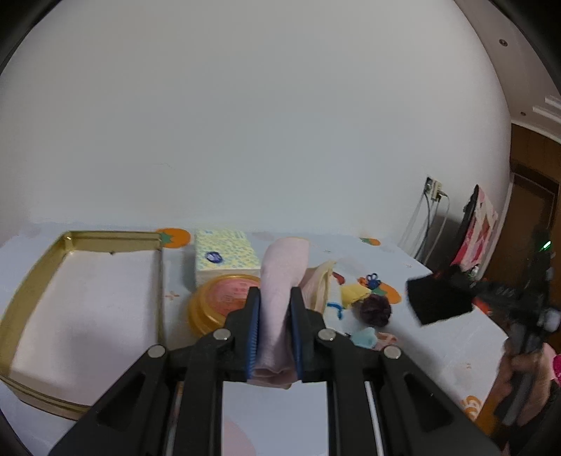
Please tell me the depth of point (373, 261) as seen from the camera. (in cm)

53.5 cm

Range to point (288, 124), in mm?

447 mm

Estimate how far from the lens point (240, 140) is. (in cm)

43.3 cm

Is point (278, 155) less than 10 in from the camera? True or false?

false

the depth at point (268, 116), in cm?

42.5 cm

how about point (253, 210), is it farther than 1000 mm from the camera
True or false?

false

